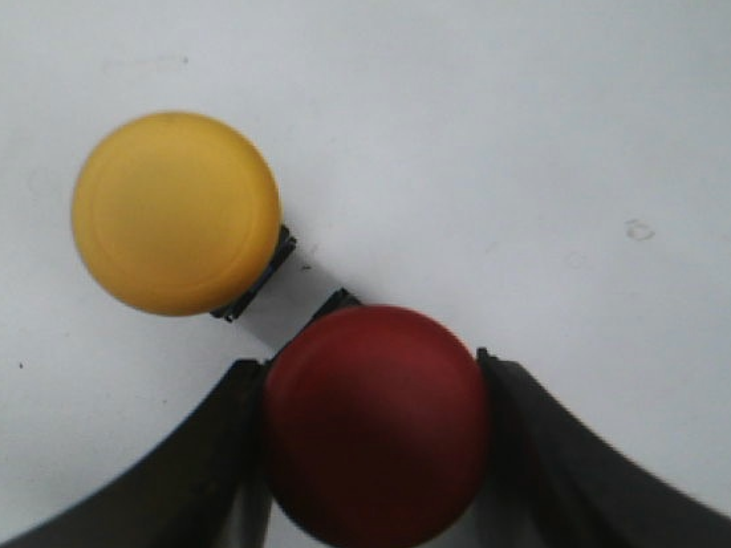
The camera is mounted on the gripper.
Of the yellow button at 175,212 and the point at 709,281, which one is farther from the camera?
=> The point at 709,281
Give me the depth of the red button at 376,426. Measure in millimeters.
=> 106 mm
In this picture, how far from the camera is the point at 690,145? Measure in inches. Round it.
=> 8 in
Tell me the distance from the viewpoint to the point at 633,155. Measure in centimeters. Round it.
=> 21 cm
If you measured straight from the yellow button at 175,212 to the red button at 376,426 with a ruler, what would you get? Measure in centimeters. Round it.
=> 5 cm
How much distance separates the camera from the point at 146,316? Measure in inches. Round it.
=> 8 in
